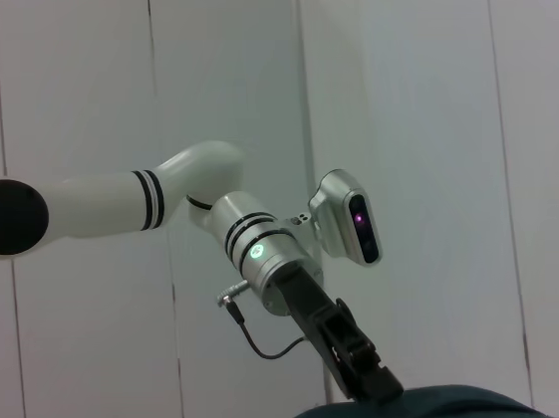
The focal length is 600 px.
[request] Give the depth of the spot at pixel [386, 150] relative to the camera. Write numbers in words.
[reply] One hundred nine centimetres.
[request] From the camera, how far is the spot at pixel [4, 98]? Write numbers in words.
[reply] One hundred forty-three centimetres.
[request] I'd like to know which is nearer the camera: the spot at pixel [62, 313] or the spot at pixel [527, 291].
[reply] The spot at pixel [527, 291].
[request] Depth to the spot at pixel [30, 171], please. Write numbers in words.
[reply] One hundred forty-three centimetres.
